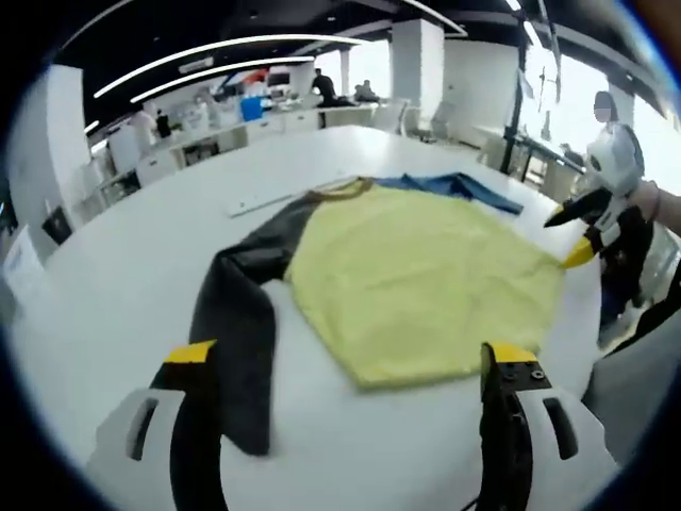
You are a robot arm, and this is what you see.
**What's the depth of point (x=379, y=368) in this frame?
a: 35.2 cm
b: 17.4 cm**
b

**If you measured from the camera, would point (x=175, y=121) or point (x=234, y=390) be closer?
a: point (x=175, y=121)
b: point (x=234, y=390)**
b

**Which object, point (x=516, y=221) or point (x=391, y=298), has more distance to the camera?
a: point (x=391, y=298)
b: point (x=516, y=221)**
b

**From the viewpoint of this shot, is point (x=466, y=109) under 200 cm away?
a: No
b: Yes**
a

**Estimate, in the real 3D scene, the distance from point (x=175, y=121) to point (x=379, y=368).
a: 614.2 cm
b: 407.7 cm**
a

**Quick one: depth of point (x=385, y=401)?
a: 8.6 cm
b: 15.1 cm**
b

